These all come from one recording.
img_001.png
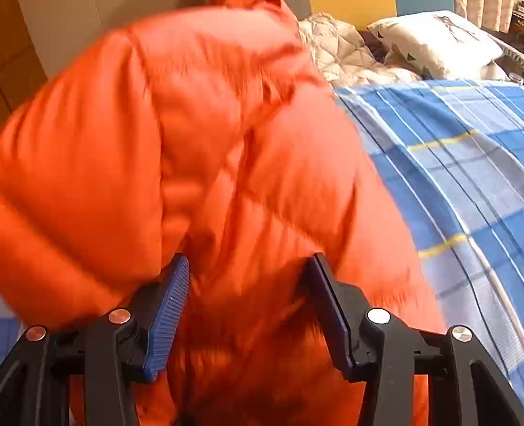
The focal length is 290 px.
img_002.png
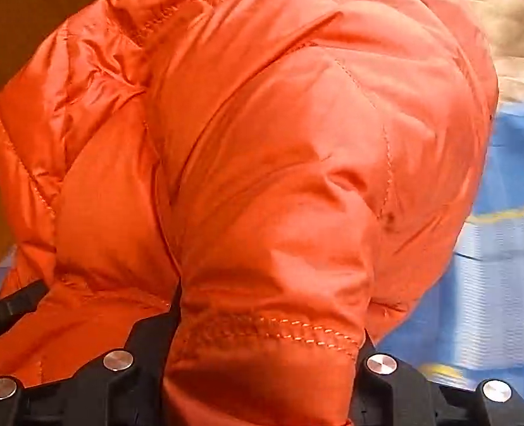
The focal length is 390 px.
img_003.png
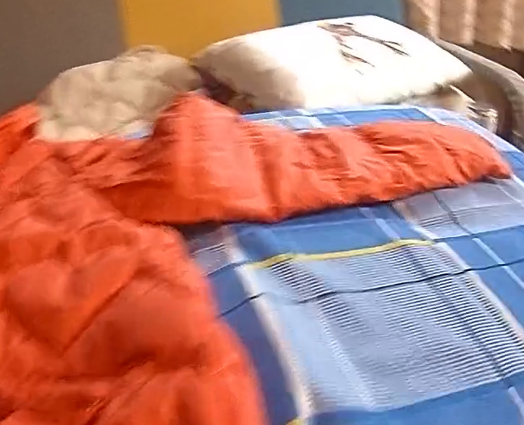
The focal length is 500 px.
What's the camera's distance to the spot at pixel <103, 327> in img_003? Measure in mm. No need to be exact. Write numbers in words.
Two hundred fifty-six millimetres
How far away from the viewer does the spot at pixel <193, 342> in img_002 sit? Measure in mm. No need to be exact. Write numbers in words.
Seventy-eight millimetres
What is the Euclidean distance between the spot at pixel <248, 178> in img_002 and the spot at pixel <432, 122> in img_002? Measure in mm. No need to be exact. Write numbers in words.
Sixty-two millimetres
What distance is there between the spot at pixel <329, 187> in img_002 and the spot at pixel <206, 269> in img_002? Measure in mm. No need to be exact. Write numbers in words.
Thirty-two millimetres
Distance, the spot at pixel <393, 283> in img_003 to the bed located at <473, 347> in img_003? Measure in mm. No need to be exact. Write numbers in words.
Eighty-one millimetres
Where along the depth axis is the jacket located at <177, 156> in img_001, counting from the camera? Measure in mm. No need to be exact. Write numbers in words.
One hundred five millimetres
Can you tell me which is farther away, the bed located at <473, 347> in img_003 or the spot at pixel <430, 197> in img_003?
The spot at pixel <430, 197> in img_003
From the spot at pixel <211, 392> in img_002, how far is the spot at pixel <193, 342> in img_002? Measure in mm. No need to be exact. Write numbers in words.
Eleven millimetres
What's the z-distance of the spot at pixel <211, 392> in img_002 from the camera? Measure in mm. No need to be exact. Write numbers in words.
Seventy-three millimetres
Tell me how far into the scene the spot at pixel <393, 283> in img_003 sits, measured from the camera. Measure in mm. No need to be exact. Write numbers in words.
Three hundred forty-six millimetres
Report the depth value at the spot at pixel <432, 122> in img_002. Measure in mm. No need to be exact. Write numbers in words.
One hundred ten millimetres
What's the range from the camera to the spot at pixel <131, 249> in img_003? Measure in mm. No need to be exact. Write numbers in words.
Three hundred twenty-six millimetres
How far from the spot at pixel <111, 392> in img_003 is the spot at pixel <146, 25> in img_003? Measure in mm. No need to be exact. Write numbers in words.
One thousand one hundred thirteen millimetres
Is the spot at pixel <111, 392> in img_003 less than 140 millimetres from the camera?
No
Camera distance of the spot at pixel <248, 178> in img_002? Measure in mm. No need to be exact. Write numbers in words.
Ninety-one millimetres
